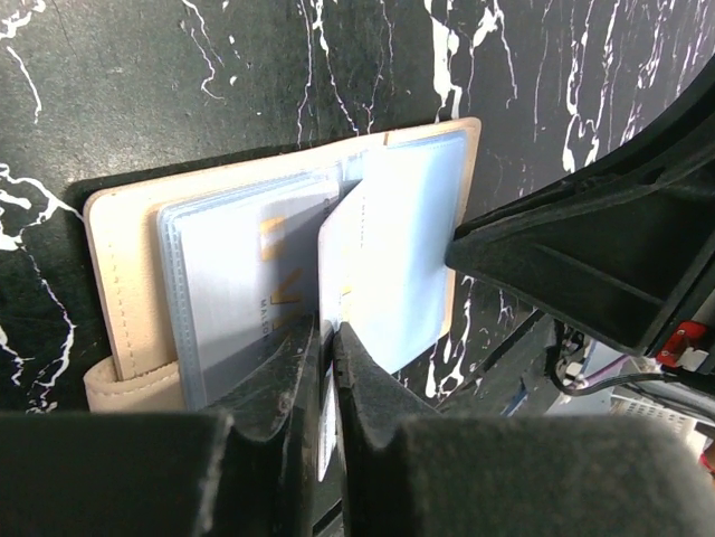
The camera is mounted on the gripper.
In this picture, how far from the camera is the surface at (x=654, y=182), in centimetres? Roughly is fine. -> About 16 cm.
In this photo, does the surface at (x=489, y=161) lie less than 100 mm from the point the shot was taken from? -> No
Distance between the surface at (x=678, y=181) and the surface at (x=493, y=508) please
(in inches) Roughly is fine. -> 6 in or so.
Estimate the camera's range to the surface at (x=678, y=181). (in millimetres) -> It's 156 mm away.
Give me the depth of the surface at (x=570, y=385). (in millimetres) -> Roughly 459 mm.
